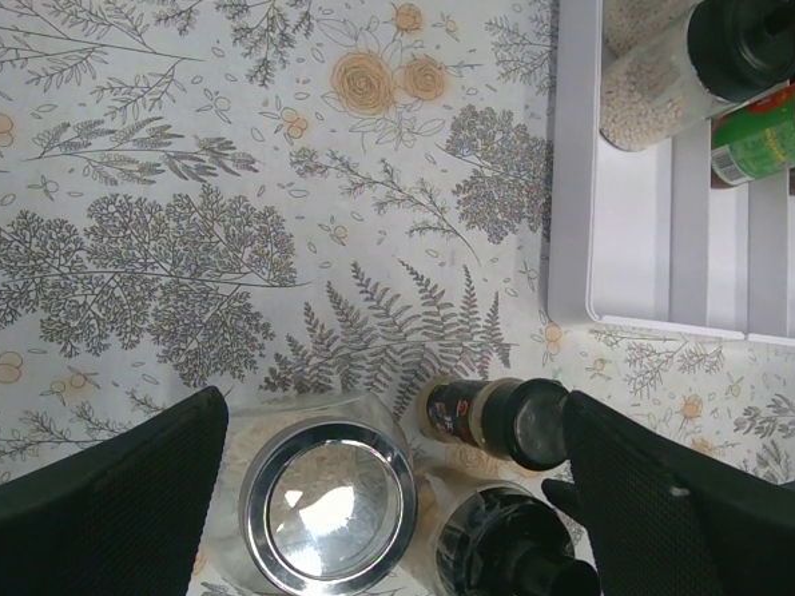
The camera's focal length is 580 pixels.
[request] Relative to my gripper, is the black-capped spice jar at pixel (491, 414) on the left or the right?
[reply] right
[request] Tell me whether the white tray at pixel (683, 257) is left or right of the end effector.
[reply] right
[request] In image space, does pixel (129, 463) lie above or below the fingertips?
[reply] below
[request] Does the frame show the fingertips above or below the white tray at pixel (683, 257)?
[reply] below
